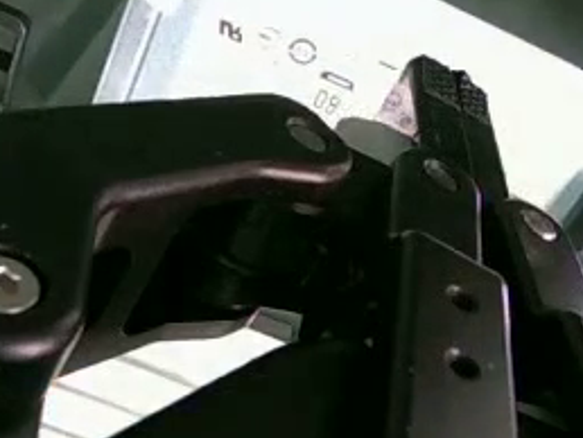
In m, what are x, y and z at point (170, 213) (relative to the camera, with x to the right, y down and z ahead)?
(-0.013, -0.001, 0.098)

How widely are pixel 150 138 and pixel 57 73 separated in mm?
200

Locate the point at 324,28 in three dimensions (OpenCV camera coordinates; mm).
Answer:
(8, -44, 204)

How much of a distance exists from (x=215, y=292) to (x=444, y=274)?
29mm

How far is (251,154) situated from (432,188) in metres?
0.026

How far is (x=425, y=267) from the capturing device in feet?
0.310

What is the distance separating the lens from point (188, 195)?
0.099 m

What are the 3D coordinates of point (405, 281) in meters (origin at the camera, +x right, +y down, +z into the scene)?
(0.012, 0.006, 0.092)

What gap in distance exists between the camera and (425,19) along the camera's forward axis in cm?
19.9

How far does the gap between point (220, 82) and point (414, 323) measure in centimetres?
14.1

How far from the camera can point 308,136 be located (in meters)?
0.116

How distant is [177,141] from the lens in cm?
10.2

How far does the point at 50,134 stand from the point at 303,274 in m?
0.038

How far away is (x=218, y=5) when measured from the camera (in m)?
0.204

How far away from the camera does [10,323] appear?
7.2 cm

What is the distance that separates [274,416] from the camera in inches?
3.18

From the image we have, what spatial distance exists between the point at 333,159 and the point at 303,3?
0.096 m

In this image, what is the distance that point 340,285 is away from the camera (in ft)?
0.378
